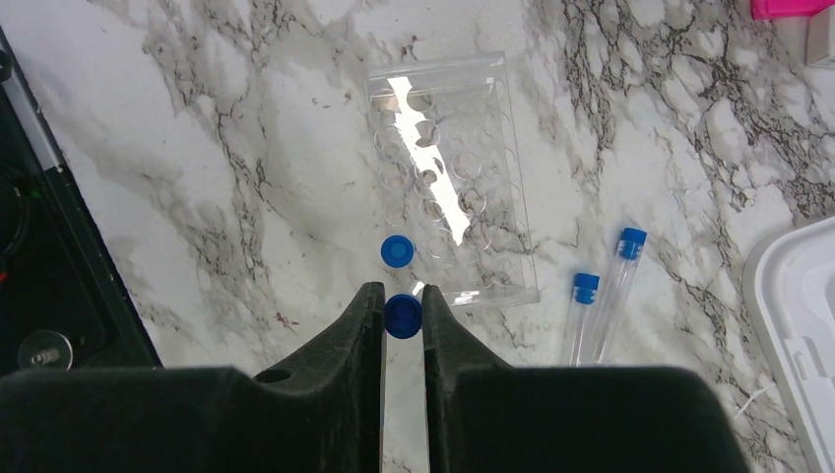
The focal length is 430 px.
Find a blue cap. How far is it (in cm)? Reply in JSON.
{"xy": [404, 312], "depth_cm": 13.6}
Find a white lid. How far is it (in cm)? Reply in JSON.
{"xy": [790, 266], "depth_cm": 23.9}
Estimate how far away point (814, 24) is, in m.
0.26
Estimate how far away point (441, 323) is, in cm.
10.4
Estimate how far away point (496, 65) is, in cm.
25.7
